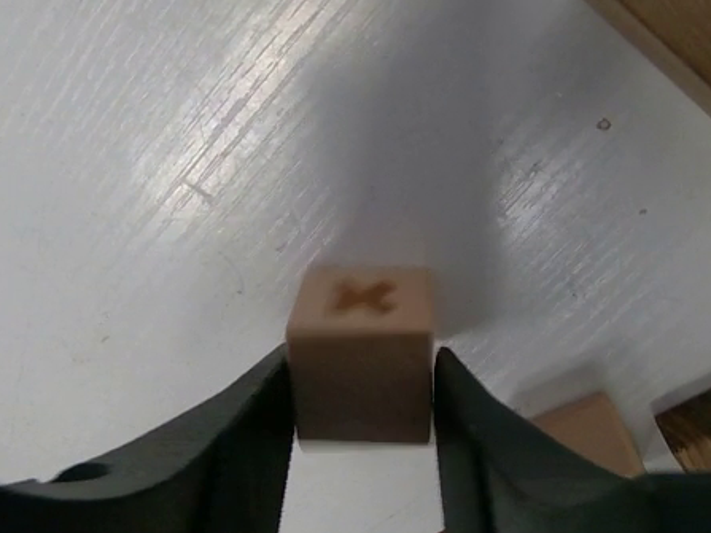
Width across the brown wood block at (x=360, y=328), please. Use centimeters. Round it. 3 cm
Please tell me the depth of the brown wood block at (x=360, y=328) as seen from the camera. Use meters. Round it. 0.13 m
